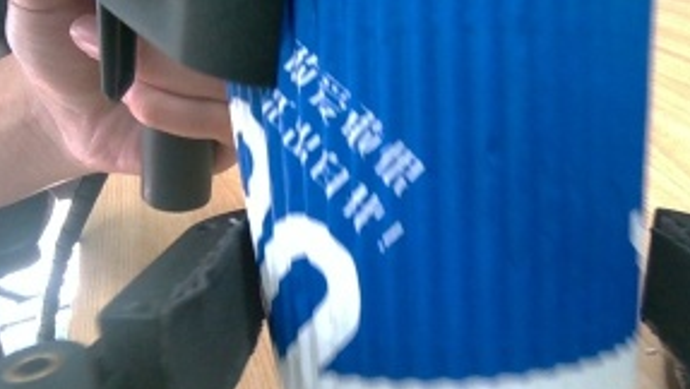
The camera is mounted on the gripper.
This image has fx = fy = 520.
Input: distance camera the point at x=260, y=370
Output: Its depth is about 215 mm.
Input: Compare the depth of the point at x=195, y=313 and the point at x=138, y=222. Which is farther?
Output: the point at x=138, y=222
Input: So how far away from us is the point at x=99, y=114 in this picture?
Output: Maybe 194 mm.
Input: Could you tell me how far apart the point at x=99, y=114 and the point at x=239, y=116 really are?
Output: I get 148 mm.
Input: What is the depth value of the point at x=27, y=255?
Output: Roughly 365 mm from the viewpoint.
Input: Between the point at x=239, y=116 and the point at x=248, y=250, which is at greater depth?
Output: It's the point at x=248, y=250.
